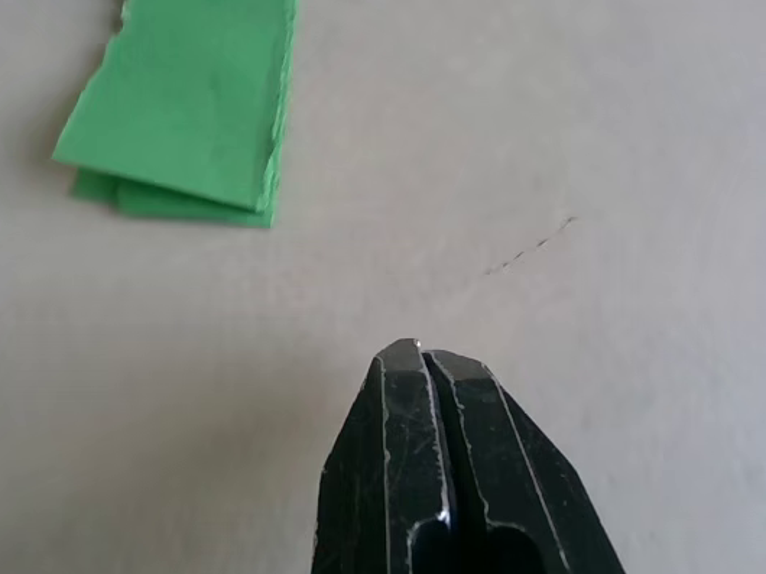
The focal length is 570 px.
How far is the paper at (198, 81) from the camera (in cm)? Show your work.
Actual size ≈ 4.1 cm
Opposite edges: (99, 70), (288, 91)
Size in pixels = sqrt((288 - 99)^2 + (91 - 70)^2) = 190 px
Depth = focal length * actual size / size in pixels = 570 * 4.1 / 190 = 12.3 cm
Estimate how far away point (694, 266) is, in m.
0.142
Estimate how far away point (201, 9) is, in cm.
13.5
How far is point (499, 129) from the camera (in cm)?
14.7
